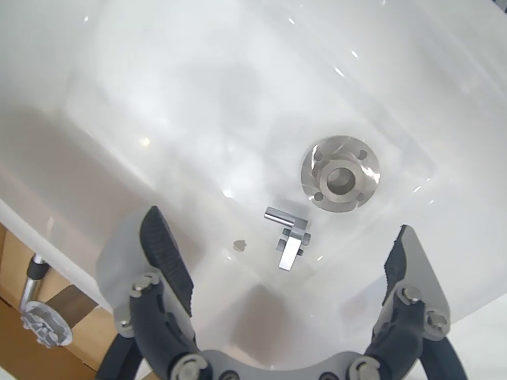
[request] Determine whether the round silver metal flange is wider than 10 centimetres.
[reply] No
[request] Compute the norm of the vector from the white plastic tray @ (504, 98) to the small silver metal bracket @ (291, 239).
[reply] 16.8 centimetres
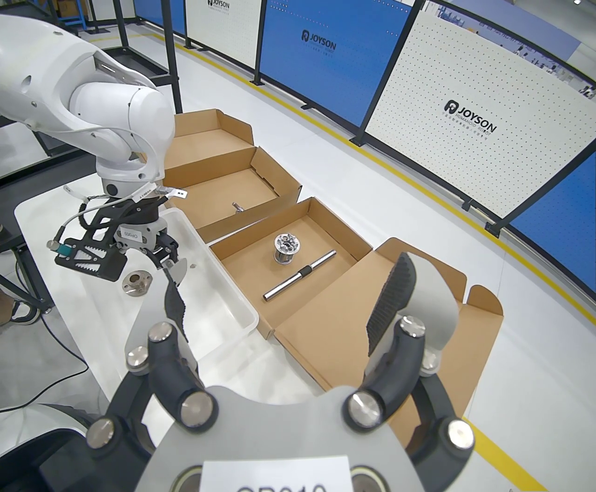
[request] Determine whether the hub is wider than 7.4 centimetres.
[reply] No
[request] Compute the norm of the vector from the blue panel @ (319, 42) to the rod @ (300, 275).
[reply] 216.0 centimetres
